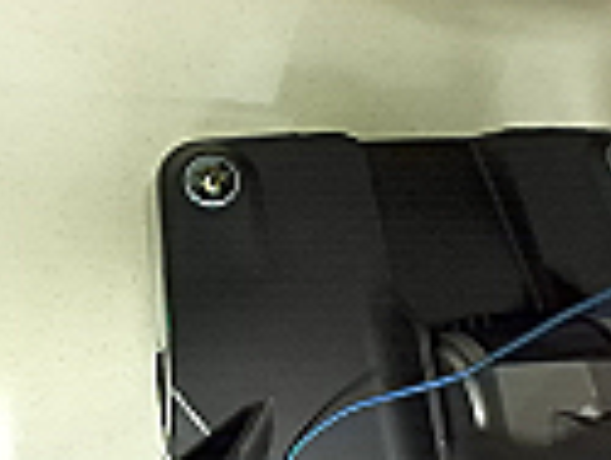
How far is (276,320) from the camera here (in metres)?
0.429

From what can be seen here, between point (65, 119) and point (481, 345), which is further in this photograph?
point (65, 119)

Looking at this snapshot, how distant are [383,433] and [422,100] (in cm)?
67.7

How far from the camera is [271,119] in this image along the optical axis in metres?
0.808

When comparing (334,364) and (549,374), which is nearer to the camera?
(549,374)

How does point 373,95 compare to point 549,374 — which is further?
point 373,95

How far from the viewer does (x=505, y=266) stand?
0.518 metres

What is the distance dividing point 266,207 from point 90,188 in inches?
15.51

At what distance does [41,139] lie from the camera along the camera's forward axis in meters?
0.727

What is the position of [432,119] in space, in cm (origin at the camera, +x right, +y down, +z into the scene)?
(25.5, -22.1, 87.5)

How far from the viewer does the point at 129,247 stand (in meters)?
0.711

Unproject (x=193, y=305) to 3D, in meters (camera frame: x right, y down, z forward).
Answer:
(-0.105, 0.071, 0.426)

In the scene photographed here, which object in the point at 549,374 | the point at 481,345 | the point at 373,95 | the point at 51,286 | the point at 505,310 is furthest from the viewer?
the point at 373,95

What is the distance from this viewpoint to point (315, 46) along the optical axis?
860 millimetres

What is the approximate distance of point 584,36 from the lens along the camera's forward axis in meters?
1.002

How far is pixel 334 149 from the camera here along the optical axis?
1.622 ft

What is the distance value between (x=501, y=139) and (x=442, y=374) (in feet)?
1.063

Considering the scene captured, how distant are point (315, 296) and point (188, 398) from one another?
0.478 feet

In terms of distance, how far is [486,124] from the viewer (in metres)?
0.898

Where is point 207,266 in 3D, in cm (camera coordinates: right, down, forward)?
(-9.4, 3.6, 43.8)

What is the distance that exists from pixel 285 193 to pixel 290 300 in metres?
0.114

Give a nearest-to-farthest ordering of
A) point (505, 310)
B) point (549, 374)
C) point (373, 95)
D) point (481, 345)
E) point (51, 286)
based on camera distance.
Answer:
point (549, 374) → point (481, 345) → point (505, 310) → point (51, 286) → point (373, 95)

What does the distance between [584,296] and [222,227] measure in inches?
16.21
